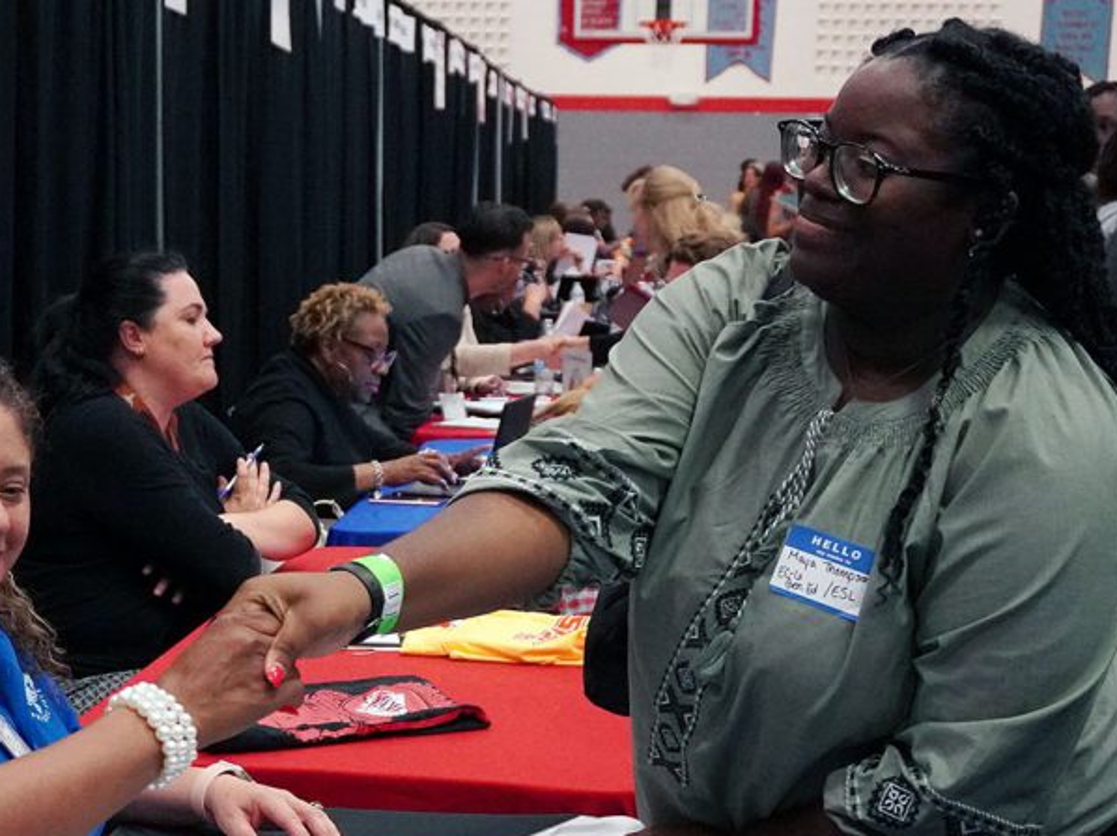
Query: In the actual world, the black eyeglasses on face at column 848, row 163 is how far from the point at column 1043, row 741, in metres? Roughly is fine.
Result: 0.4 m
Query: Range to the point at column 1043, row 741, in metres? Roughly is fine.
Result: 2.0 m
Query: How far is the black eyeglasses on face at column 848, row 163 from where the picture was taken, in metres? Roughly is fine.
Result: 2.0 m
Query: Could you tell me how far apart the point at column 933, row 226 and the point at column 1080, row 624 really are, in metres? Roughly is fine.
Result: 0.3 m
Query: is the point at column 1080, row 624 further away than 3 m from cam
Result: no
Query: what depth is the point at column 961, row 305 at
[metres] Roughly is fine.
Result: 2.0 m
